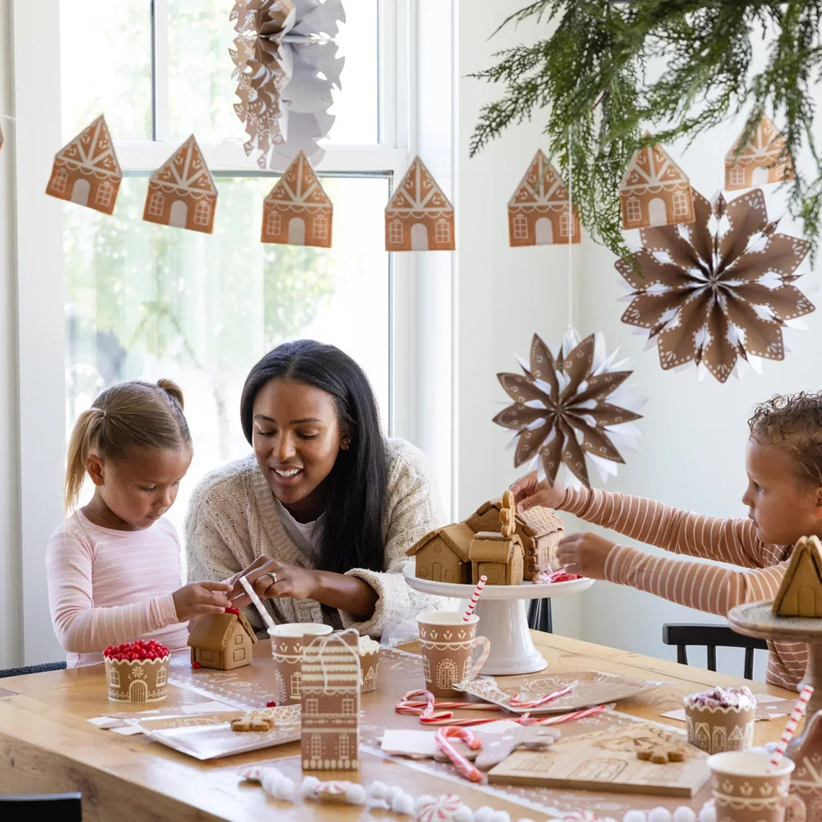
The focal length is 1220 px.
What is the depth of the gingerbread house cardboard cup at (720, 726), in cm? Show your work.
Edge pixels: (686, 726), (754, 726)
Physical size ≈ 8.1 cm
Apparent size = 754 − 686 = 68 px
Distance = focal length × physical size / apparent size = 1220 × 8.1 / 68 = 145.3 cm
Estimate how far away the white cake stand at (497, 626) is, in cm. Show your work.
Edge pixels: (403, 568), (592, 584)
Physical size ≈ 29.5 cm
Apparent size = √((592 − 403)² + (584 − 568)²) = 190 px
Distance = focal length × physical size / apparent size = 1220 × 29.5 / 190 = 189.4 cm
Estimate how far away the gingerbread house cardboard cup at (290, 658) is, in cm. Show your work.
Edge pixels: (298, 622), (298, 702)
Physical size ≈ 11.0 cm
Apparent size = 702 − 622 = 80 px
Distance = focal length × physical size / apparent size = 1220 × 11.0 / 80 = 167.8 cm
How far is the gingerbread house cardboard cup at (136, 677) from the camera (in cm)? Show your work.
Edge pixels: (105, 679), (168, 679)
Physical size ≈ 8.9 cm
Apparent size = 168 − 105 = 63 px
Distance = focal length × physical size / apparent size = 1220 × 8.9 / 63 = 172.3 cm
